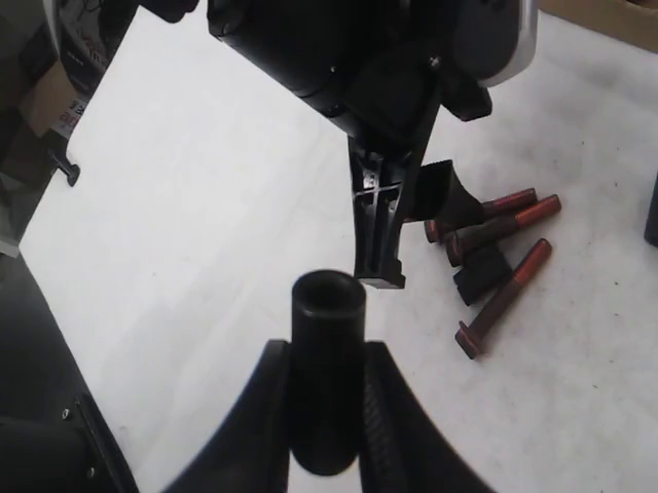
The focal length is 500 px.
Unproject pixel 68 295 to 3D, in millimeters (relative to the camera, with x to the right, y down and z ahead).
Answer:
(-278, 74, 516)

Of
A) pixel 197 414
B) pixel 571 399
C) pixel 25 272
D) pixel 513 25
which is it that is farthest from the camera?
pixel 25 272

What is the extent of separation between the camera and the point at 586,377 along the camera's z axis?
267 millimetres

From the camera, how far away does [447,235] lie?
0.323m

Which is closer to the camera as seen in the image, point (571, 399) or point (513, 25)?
point (513, 25)

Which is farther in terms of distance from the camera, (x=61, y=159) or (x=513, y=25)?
(x=61, y=159)

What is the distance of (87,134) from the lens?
1.960 feet

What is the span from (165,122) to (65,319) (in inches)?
8.71

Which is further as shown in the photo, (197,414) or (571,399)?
(197,414)

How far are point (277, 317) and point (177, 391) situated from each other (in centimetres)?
10.8

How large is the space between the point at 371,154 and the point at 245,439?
0.154 m

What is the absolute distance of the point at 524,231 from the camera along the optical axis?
30.7 centimetres

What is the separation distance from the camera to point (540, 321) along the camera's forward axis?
11.31 inches

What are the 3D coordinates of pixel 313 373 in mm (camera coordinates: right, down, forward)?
(-6, 31, 102)

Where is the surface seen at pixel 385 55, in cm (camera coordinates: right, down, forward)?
(1.6, -6.2, 19.0)

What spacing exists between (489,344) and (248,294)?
7.56 inches

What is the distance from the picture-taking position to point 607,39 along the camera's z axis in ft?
1.034

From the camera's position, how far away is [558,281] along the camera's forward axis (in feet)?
0.949

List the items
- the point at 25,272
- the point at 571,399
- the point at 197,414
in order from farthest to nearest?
the point at 25,272 → the point at 197,414 → the point at 571,399

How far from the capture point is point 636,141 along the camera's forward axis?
0.961 ft

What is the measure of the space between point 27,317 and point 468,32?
550 mm

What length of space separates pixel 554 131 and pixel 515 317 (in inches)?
4.71

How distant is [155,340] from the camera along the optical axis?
43.5 cm
